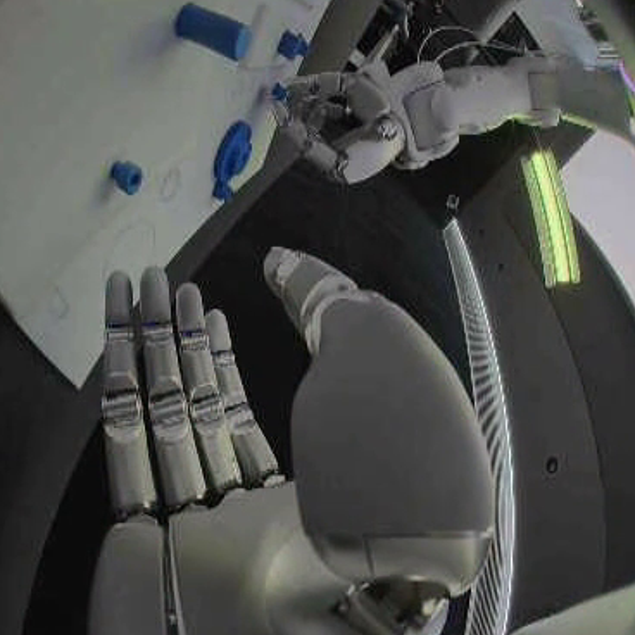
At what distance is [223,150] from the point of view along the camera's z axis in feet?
0.690

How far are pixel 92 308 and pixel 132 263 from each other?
0.048 m

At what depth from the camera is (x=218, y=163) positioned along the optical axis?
0.711 feet

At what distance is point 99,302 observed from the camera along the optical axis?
12.7 cm

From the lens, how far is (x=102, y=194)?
8.7cm

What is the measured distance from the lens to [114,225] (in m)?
0.112

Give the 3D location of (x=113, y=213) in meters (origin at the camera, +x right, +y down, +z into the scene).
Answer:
(-0.125, -0.058, 0.104)

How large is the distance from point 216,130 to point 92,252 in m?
0.145

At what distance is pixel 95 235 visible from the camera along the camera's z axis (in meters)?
0.096

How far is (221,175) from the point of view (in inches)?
8.97

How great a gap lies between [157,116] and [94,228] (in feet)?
0.220

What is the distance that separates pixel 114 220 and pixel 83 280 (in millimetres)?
38

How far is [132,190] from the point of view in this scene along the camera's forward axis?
0.092m

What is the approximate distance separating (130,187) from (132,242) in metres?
0.071

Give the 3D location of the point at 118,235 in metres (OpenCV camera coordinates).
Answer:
(-0.136, -0.051, 0.120)

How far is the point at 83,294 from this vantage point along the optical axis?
0.342ft

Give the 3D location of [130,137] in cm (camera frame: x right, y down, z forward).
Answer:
(-9.9, -8.5, 8.8)
